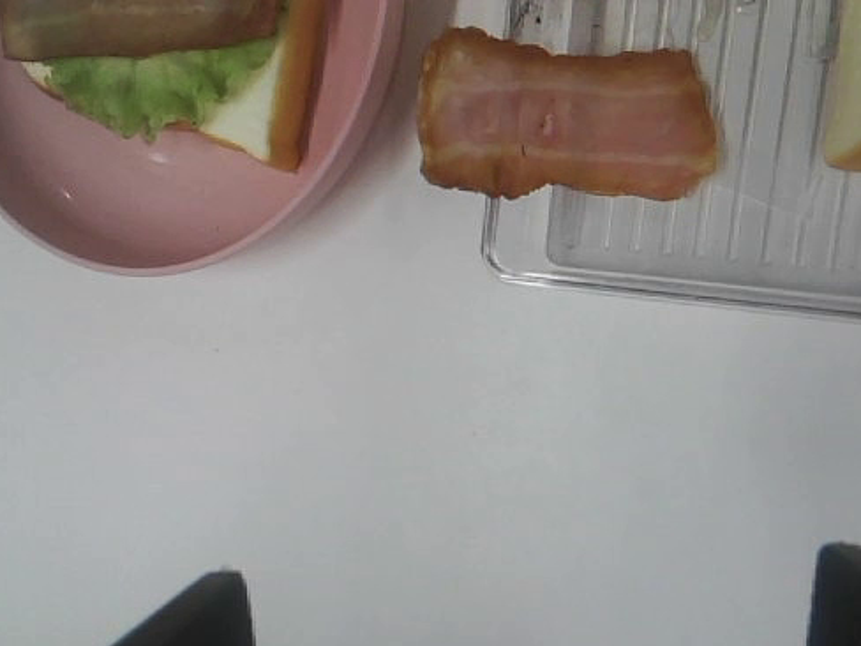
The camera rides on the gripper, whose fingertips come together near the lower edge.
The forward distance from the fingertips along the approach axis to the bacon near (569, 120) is 19.1 cm.
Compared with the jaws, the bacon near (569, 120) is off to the right.
